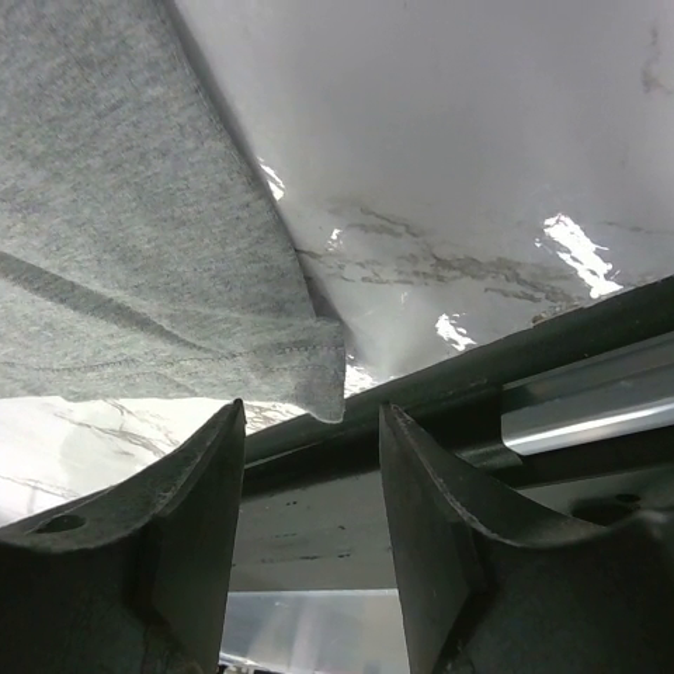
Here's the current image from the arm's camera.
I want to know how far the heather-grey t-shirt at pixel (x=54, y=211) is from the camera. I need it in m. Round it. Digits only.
0.12

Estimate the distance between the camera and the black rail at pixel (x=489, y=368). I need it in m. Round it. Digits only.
0.16

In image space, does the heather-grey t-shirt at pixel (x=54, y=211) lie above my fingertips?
yes

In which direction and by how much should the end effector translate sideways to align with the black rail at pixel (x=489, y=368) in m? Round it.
0.05 right

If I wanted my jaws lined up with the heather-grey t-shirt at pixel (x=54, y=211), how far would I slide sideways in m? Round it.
0.06 left

